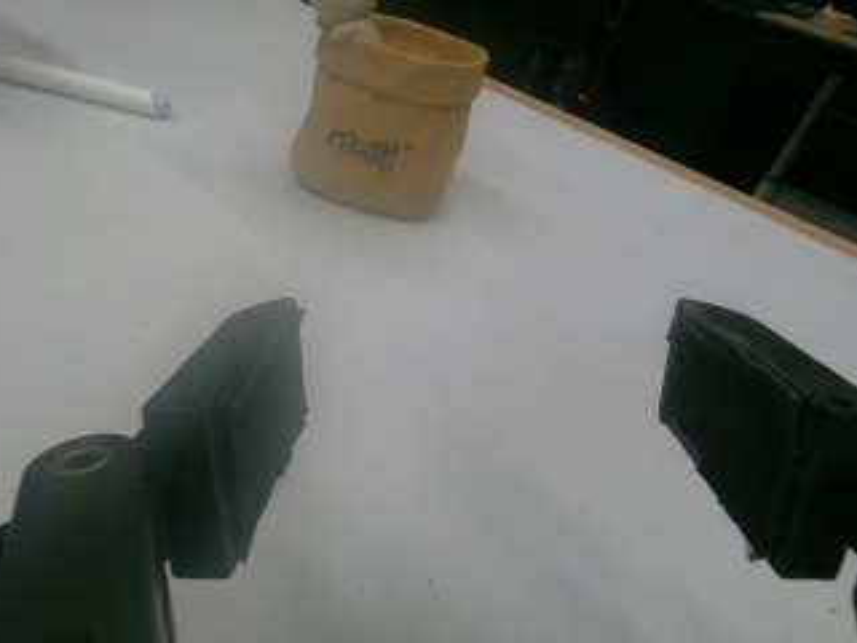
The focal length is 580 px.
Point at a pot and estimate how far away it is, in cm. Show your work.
Position in the image: (389, 113)
Endpoints: (314, 87), (464, 137)
Size in pixels = √((464 − 314)² + (137 − 87)²) = 158 px
True size ≈ 7.1 cm
Distance = focal length × true size ÷ size in pixels = 580 × 7.1 ÷ 158 = 26.1 cm
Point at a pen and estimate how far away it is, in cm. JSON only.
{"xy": [46, 79], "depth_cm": 30.8}
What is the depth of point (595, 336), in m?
0.247
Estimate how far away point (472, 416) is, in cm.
19.4
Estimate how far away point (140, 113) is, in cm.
31.6
